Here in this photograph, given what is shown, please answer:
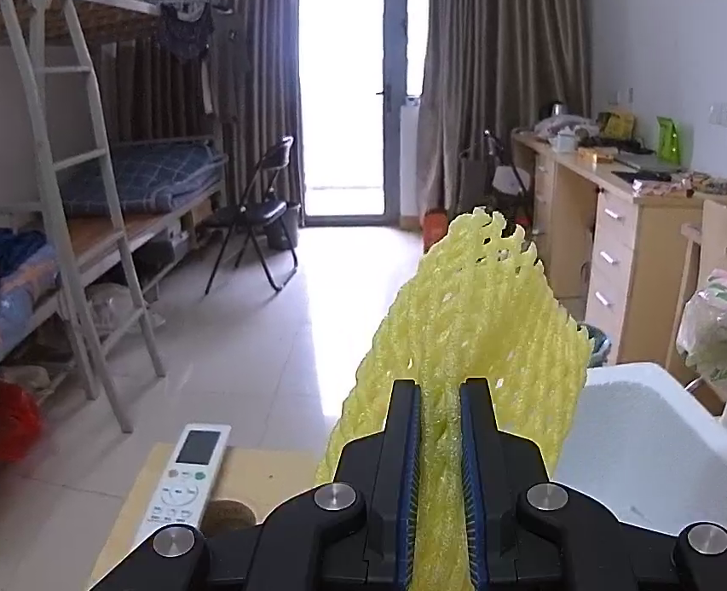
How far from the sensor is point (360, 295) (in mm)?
2632

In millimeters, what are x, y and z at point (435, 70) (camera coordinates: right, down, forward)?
(441, -1467, 3186)

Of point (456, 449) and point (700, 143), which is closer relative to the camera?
point (456, 449)

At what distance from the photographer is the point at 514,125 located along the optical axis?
10.741ft

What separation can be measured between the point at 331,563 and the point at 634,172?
2042 mm

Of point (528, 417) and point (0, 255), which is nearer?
point (528, 417)

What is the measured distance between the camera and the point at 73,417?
166.8cm

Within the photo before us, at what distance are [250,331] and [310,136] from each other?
180.0cm

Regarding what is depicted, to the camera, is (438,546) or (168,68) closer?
(438,546)

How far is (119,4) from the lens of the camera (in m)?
1.823

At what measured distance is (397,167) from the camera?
11.895ft

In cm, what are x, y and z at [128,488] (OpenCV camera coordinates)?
(-71.1, 57.2, 137.8)

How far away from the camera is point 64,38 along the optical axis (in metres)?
2.432

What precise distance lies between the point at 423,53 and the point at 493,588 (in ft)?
11.684

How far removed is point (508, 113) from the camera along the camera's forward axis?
10.639ft

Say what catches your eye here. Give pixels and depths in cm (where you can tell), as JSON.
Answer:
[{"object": "white remote", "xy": [187, 475], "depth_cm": 41.6}, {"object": "white foam box", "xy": [672, 475], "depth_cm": 24.0}, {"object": "yellow foam net sleeve", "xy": [476, 330]}]

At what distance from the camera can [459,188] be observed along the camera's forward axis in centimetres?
320.3

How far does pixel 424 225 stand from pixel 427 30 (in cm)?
131.9
